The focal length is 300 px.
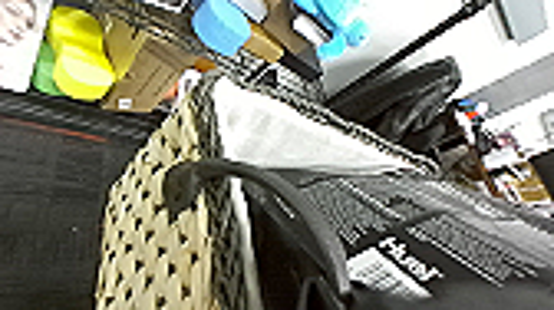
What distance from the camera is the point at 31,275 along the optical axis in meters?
0.495

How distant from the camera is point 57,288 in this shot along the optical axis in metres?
0.507

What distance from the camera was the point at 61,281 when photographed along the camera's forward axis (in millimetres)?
515
